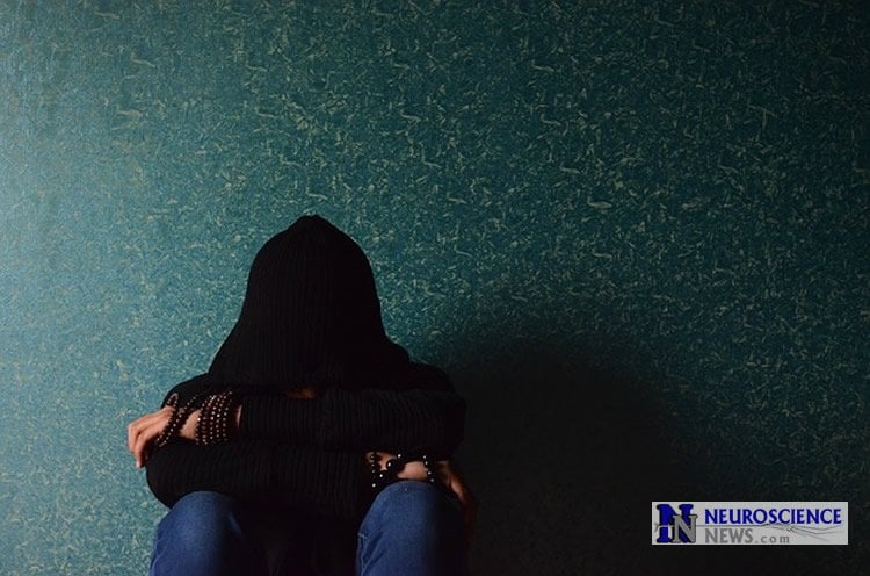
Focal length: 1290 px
how long the beaded bracelet at (397, 469) is?
[A] 0.08 m
[B] 0.06 m
[A] 0.08 m
Please give distance of the beaded bracelet at (397, 469) from the black hoodie at (317, 355).
[A] 0.15 m
[B] 0.21 m
[B] 0.21 m
